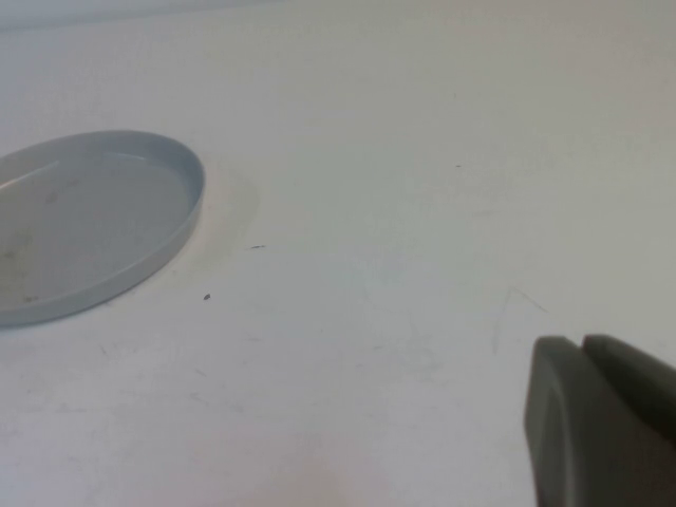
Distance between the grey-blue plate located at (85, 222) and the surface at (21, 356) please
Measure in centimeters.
approx. 11.0 cm
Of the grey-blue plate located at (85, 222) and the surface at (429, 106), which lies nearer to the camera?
the grey-blue plate located at (85, 222)
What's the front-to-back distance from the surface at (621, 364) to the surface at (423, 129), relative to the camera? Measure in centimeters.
approx. 35.8 cm
